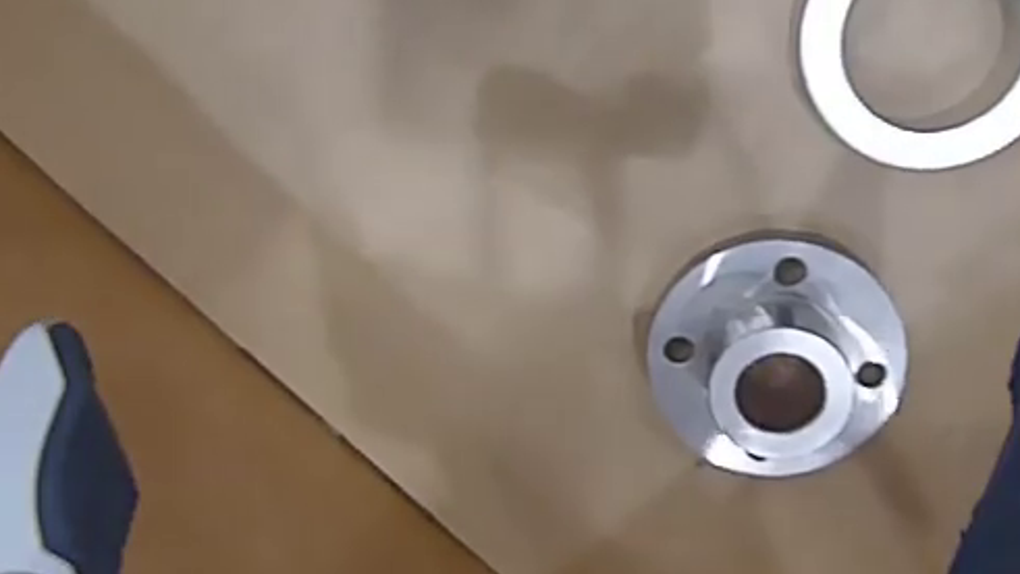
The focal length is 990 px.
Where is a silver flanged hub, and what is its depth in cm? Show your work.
Position in the image: (775, 350)
Edge pixels: (647, 356), (906, 356)
Span in the image = 906 - 647 = 259 px
Actual span ≈ 5.7 cm
Distance from the camera = focal length · actual span / span in the image = 990 · 5.7 / 259 = 21.8 cm
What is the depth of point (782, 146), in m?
0.208
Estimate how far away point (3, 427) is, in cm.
9.7
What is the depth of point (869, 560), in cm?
24.2
